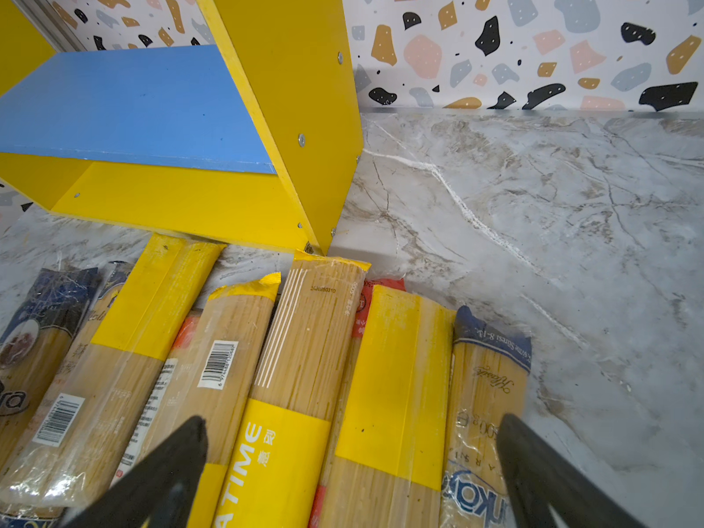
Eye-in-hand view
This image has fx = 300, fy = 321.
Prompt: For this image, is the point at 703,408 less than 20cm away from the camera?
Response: No

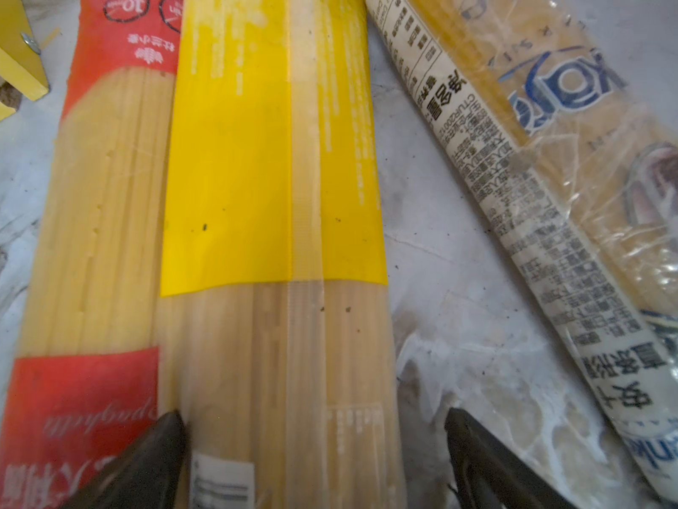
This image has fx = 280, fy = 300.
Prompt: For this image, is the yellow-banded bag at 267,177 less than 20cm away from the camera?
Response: Yes

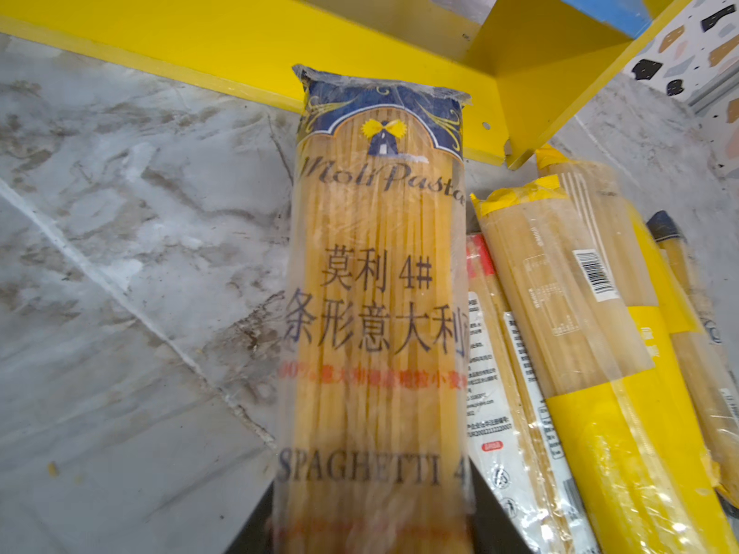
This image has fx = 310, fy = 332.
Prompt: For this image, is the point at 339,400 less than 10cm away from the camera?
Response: Yes

